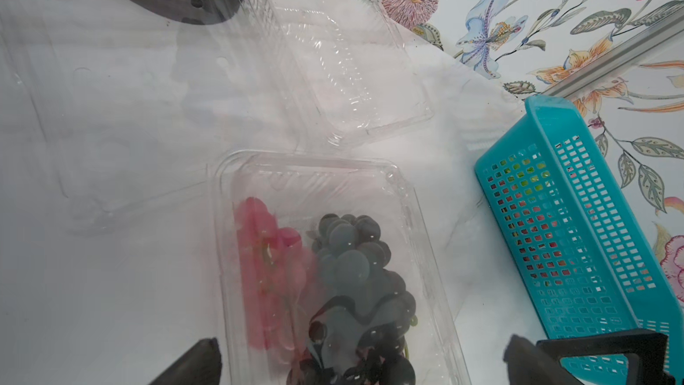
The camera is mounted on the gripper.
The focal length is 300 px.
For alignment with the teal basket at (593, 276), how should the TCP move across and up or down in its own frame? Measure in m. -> right: 0.240 metres and down: 0.130 metres
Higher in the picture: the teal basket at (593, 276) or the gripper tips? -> the teal basket at (593, 276)
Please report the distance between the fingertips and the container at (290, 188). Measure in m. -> 0.151 metres
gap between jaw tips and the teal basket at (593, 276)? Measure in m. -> 0.324 metres
